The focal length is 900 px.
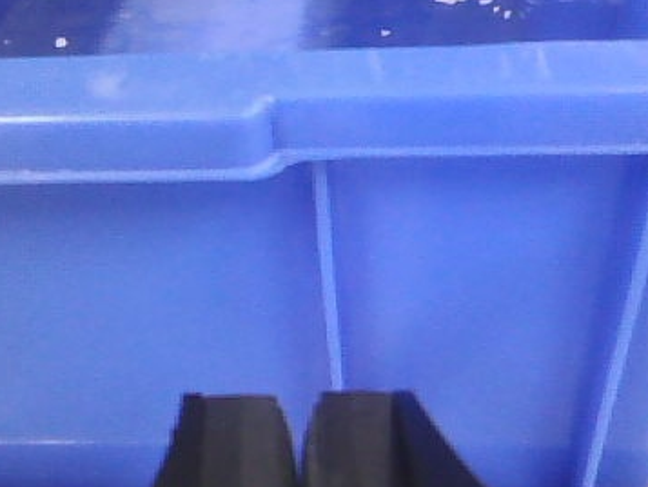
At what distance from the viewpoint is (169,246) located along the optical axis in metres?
0.207

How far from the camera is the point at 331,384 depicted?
237 millimetres

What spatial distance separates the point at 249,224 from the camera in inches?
7.95

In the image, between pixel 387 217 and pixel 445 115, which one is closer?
pixel 445 115

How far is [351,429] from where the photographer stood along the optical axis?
10.3 centimetres

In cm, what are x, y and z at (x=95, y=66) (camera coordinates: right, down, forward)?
(-4.5, -3.5, 17.7)

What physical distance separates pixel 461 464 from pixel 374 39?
44.0 centimetres

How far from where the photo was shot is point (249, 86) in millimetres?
169

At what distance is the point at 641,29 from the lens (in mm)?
290

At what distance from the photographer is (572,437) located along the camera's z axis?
25.4 centimetres

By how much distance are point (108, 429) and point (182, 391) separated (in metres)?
0.029

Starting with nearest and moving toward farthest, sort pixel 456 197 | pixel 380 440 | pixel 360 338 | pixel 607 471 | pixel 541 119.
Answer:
1. pixel 380 440
2. pixel 541 119
3. pixel 456 197
4. pixel 360 338
5. pixel 607 471

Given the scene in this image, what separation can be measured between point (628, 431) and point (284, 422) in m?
0.172

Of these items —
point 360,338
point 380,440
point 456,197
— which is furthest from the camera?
point 360,338

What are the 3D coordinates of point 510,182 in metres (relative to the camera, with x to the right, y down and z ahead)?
(0.040, -0.013, 0.195)

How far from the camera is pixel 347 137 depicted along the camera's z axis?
0.169 meters

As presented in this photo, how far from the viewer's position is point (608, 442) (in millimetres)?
253

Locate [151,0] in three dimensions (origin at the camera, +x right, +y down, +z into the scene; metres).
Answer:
(-0.109, -0.154, 0.564)

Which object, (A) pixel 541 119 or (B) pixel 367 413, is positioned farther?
(A) pixel 541 119

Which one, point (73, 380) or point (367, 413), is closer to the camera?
point (367, 413)

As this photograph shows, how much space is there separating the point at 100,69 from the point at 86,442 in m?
0.129

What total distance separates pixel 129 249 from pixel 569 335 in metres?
0.110

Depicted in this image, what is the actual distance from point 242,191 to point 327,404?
9.5 centimetres
